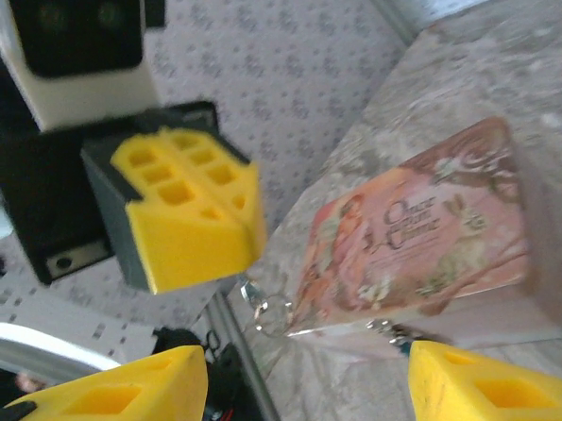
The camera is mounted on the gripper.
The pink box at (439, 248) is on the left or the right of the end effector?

Right

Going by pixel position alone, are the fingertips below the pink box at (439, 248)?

Yes

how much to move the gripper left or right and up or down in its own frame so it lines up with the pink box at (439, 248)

Right by 10.6cm; down by 7.1cm

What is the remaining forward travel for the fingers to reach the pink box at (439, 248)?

Around 18.2cm

